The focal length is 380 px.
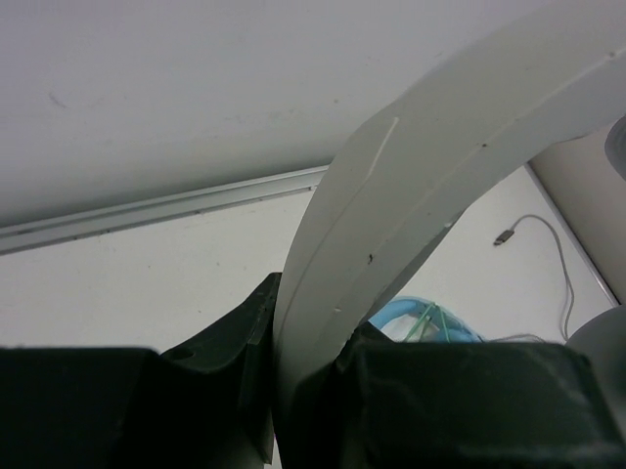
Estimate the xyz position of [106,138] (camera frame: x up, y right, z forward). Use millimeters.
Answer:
(146, -301, 544)

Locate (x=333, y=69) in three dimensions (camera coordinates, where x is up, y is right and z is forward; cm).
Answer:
(25.6, 2.6, 57.3)

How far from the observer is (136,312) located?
0.57 meters

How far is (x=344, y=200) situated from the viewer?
7.4cm

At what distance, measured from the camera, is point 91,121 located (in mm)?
511

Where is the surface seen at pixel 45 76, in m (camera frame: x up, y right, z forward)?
(0.189, -0.313, 0.437)

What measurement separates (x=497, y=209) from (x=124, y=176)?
0.70m

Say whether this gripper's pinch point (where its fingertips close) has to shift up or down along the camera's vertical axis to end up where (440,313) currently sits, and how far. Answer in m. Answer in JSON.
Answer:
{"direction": "down", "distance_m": 0.098}

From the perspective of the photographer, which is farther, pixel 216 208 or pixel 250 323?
pixel 216 208

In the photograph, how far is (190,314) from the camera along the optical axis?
0.58 metres

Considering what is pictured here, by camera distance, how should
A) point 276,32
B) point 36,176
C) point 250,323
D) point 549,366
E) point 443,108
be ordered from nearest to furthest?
1. point 549,366
2. point 443,108
3. point 250,323
4. point 276,32
5. point 36,176

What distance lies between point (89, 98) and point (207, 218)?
248mm

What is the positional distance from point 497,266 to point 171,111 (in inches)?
24.36

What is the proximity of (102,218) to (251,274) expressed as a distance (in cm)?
26.9

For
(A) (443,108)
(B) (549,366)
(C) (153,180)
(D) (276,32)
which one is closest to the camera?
(B) (549,366)

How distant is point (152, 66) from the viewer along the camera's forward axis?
18.53 inches

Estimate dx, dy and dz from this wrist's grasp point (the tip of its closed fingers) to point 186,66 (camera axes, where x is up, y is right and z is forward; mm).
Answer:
(239, -160, 338)

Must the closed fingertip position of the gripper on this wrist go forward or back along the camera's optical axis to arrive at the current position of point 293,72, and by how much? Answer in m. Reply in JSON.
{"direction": "forward", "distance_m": 0.403}

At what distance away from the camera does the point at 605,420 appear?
31mm

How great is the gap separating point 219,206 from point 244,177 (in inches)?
3.52

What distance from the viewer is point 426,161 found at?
0.198ft

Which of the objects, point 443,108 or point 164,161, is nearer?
point 443,108

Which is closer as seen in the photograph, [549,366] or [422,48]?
[549,366]

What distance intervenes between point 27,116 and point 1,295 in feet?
0.86

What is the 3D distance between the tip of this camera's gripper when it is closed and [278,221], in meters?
0.53

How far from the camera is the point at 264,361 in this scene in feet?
0.29

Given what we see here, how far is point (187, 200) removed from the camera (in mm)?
678
